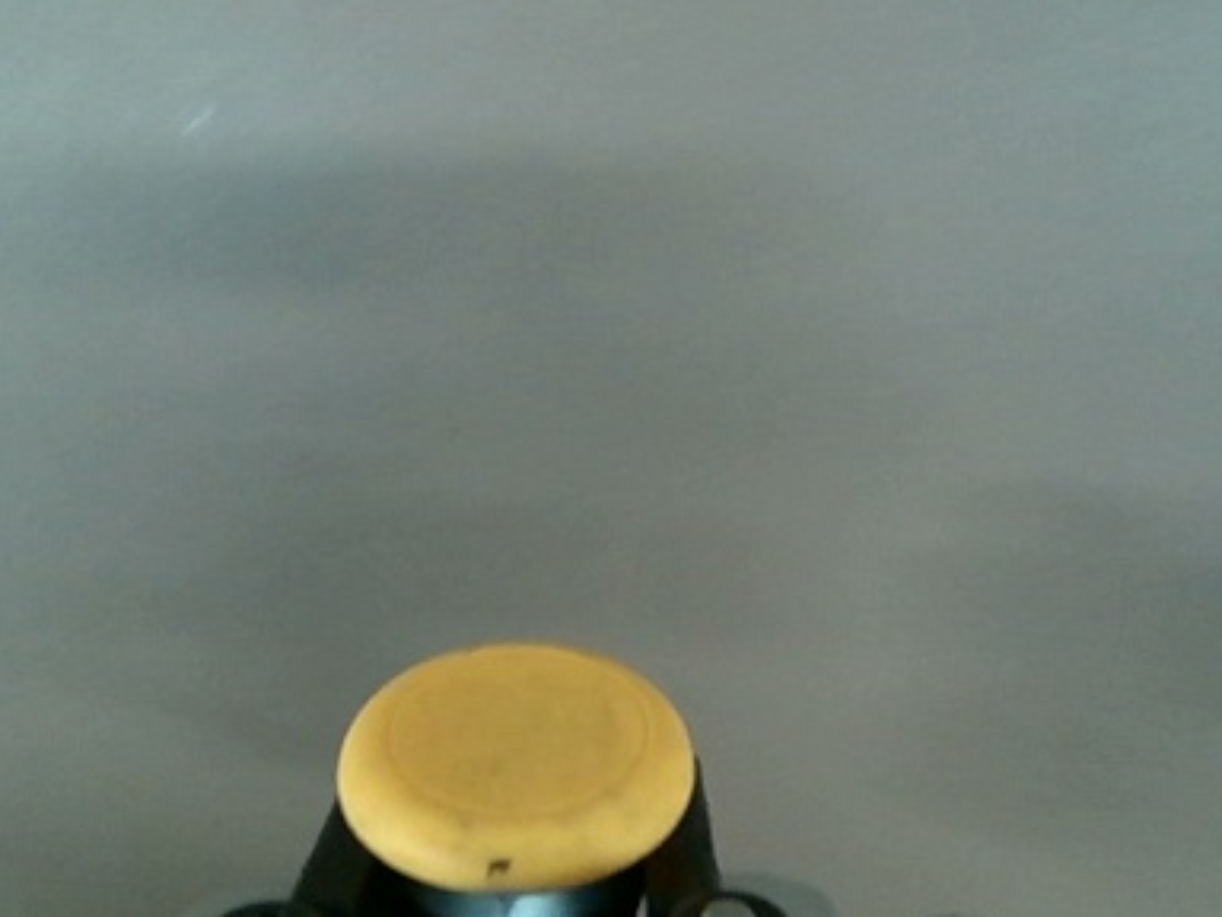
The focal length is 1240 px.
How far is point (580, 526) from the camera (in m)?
0.293
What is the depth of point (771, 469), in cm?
28.2
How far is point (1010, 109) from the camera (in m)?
0.258
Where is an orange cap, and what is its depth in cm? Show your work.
Pixel: (517, 768)
Endpoints: (338, 768), (695, 768)
Size in the image = 695 - 338 = 357 px
Actual size ≈ 3.9 cm
Depth = focal length · actual size / size in the image = 1240 · 3.9 / 357 = 13.5 cm
